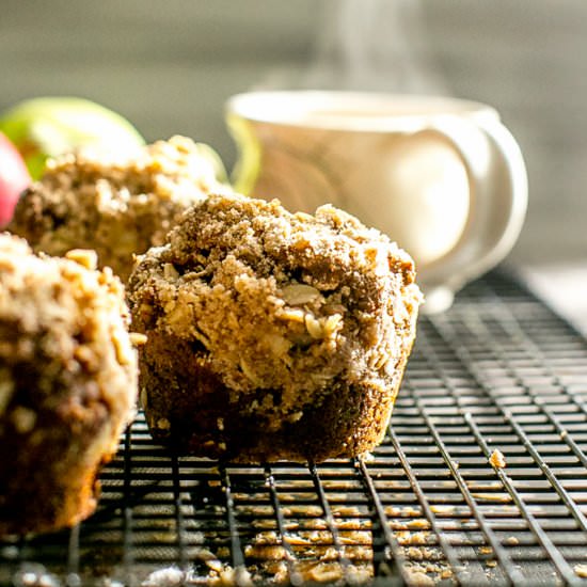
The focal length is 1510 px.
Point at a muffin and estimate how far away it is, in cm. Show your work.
Position in the image: (271, 331)
Edge pixels: (139, 331), (414, 327)
Size in the image = sqrt((414 - 139)^2 + (331 - 327)^2) = 275 px
Physical size: about 7.4 cm
Depth = focal length * physical size / size in the image = 1510 * 7.4 / 275 = 40.6 cm
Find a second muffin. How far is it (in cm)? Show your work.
Position in the image: (114, 201)
Edge pixels: (10, 231), (212, 171)
Size in the image = sqrt((212 - 10)^2 + (231 - 171)^2) = 211 px
Physical size: about 6.6 cm
Depth = focal length * physical size / size in the image = 1510 * 6.6 / 211 = 47.2 cm
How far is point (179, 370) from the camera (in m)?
0.410
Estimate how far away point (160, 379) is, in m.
0.416
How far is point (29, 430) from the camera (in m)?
0.349
